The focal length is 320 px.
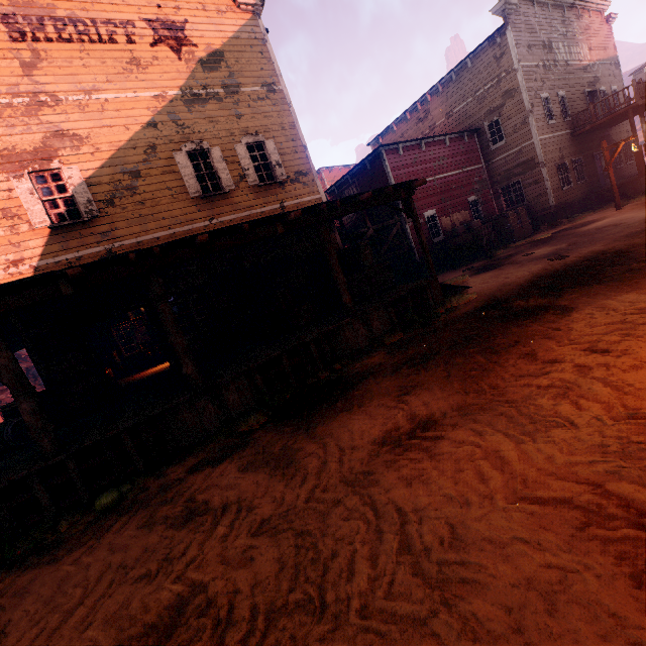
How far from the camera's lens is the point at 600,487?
2.44m

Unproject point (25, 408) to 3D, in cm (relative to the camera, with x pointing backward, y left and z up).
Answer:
(-517, 476, -137)

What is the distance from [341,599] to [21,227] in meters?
10.6

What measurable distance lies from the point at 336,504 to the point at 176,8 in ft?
47.2

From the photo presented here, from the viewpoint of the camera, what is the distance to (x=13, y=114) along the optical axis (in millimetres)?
8156

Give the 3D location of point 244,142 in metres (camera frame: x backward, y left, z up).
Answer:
(-10.94, 2.65, 6.10)

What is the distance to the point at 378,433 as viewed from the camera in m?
4.27

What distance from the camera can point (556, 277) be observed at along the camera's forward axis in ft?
27.9

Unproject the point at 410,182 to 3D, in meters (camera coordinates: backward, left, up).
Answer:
(-8.59, -2.32, 3.75)

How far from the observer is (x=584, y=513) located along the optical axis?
90.5 inches

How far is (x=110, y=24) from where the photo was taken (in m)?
9.27

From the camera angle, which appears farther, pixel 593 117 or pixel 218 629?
pixel 593 117

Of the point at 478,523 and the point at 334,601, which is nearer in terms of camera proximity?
the point at 334,601

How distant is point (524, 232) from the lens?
18.5 m

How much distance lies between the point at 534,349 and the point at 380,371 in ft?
8.65

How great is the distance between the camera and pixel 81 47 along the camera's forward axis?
891 cm

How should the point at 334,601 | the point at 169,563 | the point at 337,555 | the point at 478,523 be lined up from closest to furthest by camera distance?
the point at 334,601 < the point at 478,523 < the point at 337,555 < the point at 169,563

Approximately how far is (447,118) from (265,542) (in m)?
25.9

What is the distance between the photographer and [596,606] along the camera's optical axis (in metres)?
1.79

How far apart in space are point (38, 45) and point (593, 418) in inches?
553

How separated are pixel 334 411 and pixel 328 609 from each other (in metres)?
3.22

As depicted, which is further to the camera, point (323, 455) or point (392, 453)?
point (323, 455)

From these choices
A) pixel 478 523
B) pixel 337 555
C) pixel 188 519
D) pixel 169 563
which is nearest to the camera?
pixel 478 523
